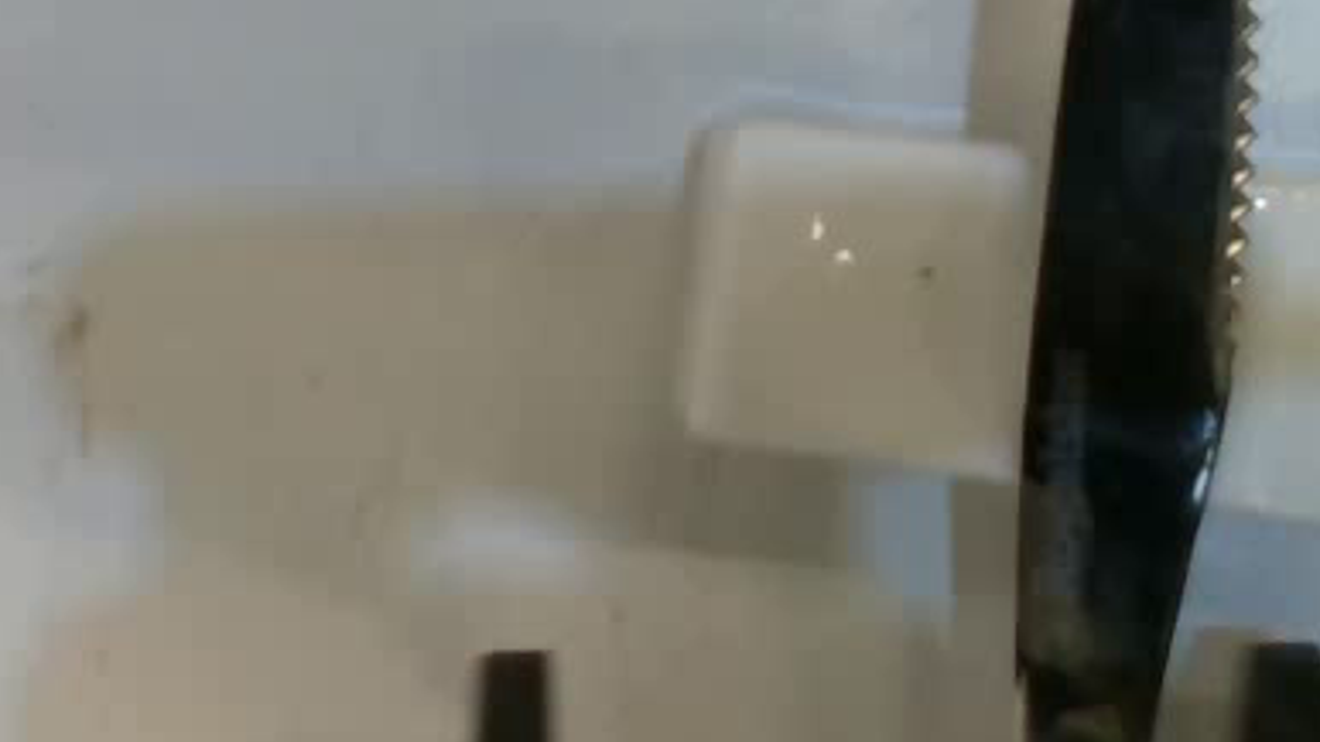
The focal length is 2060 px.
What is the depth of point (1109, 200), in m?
0.184
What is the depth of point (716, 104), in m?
0.207
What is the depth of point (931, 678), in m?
0.212
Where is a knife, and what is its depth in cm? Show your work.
Position in the image: (1147, 206)
Edges: (1038, 304), (1231, 326)
Span in the image = √((1231 − 1038)² + (326 − 304)²) = 194 px
Actual span ≈ 1.7 cm
Depth = focal length × actual span ÷ span in the image = 2060 × 1.7 ÷ 194 = 18.1 cm
